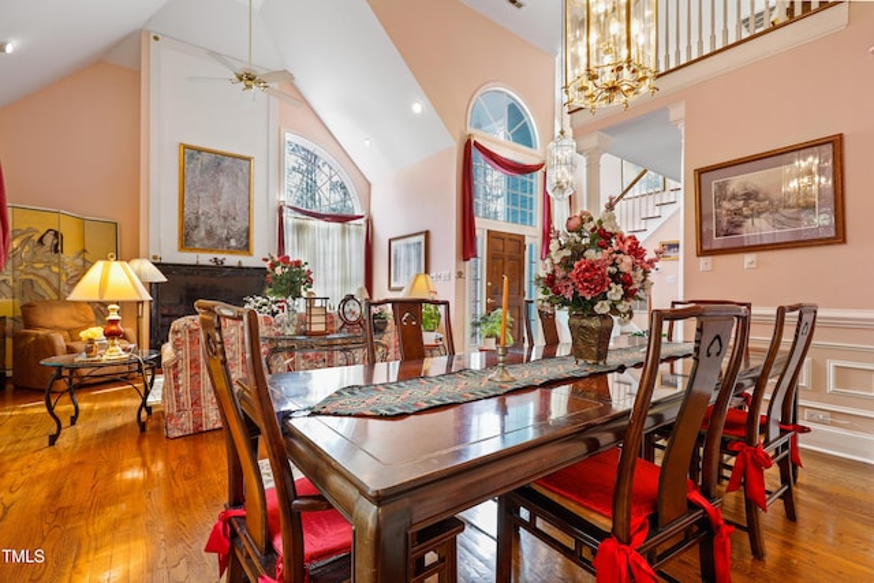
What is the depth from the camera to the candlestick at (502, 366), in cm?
145.0
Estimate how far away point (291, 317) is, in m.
3.49
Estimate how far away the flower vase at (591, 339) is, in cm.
171.5
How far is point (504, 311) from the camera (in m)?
1.33
